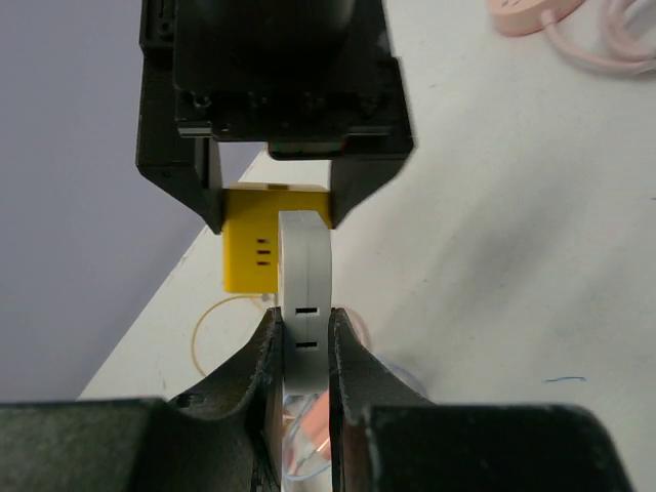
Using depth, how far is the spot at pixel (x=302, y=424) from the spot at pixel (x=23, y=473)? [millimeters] 322
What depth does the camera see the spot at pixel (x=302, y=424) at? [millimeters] 326
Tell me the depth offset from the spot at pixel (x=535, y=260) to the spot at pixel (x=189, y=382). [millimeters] 221
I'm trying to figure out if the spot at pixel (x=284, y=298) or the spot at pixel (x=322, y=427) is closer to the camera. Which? spot at pixel (x=284, y=298)
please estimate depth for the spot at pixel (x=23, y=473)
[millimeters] 30
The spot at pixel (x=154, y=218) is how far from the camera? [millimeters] 686
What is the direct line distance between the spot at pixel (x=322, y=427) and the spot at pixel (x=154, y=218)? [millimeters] 516
